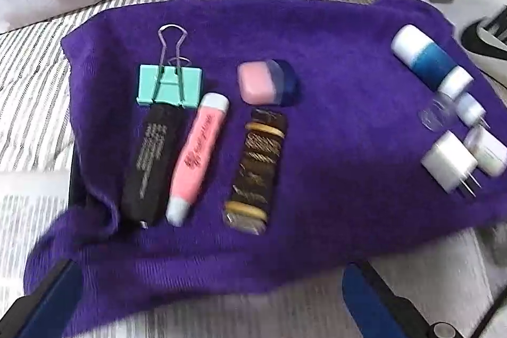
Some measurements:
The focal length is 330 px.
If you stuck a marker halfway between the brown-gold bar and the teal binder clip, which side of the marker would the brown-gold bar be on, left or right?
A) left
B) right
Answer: B
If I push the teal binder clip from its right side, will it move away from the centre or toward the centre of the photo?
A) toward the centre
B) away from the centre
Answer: B
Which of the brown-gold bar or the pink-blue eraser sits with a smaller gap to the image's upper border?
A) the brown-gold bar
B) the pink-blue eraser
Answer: B
